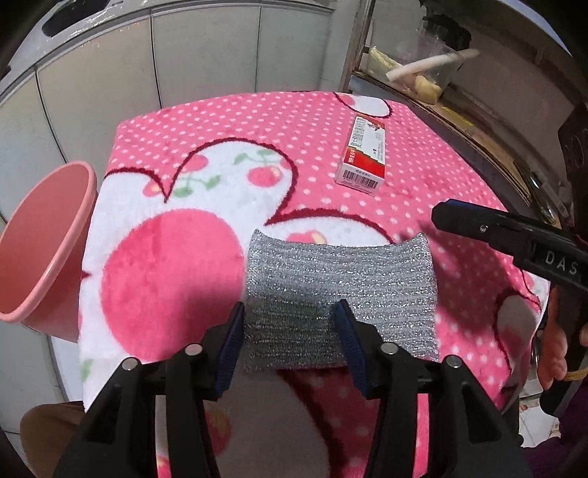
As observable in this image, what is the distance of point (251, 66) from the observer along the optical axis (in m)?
0.655

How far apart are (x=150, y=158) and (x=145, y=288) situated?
0.150 m

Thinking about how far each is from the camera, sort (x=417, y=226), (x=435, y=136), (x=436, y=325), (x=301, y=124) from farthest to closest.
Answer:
(x=435, y=136)
(x=301, y=124)
(x=417, y=226)
(x=436, y=325)

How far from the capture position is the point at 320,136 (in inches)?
9.51

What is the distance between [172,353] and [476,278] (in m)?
0.245

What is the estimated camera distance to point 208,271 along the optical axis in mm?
136

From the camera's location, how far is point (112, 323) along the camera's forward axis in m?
0.102

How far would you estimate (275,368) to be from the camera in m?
0.109

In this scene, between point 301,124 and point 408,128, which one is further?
point 408,128

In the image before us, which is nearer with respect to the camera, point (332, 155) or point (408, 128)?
point (332, 155)

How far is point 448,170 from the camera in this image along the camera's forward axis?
0.846ft

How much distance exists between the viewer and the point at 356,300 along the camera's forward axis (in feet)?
0.436

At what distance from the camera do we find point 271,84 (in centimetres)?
78.6

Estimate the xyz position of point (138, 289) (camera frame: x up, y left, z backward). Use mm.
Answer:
(-25, 98, -120)

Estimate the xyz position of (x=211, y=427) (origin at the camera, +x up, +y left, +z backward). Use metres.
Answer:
(-0.092, 0.042, -0.085)

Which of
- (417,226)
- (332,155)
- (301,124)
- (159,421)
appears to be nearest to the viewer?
(159,421)

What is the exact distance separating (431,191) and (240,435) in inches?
11.08

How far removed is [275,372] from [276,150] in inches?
7.72

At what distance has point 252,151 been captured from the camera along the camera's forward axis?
209 mm

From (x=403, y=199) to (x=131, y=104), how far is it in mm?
813

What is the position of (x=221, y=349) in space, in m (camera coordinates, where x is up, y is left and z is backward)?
(-0.039, 0.027, -0.079)

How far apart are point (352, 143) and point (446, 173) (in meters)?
0.166

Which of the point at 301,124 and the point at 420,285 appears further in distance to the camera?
the point at 301,124
